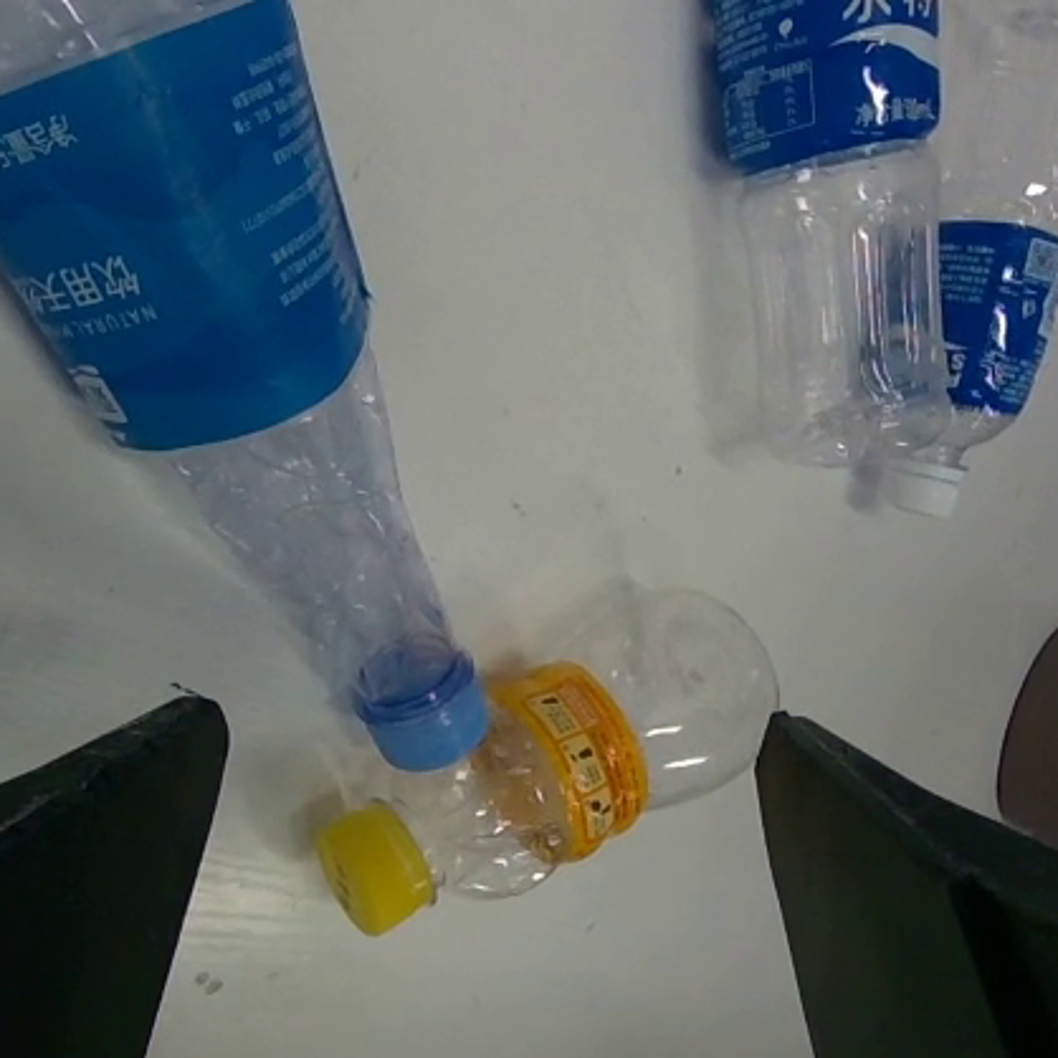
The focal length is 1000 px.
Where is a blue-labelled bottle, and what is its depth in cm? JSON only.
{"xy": [826, 82], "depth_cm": 27.8}
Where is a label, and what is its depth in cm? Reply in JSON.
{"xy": [153, 196], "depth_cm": 15.8}
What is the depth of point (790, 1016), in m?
0.55
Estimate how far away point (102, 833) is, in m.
0.11
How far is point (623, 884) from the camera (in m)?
0.40
